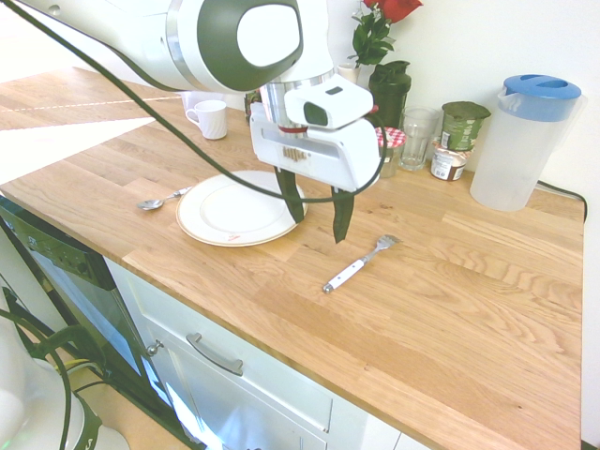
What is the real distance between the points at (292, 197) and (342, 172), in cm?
13.2
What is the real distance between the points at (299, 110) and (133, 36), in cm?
17.2
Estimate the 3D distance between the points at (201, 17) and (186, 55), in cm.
3.9
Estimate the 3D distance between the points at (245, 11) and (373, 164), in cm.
20.0
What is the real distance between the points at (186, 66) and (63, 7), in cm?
10.1
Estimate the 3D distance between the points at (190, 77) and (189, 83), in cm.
1.6
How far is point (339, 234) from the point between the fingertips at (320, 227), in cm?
5.1
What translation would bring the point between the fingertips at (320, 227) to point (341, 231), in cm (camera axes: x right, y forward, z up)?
2.6, -4.6, -0.5
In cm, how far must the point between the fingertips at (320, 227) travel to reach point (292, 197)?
6.0
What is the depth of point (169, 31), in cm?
32.1
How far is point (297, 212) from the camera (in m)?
0.555
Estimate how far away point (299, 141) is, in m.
0.455
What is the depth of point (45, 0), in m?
0.289
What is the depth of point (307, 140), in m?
0.443
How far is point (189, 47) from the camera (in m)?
0.311
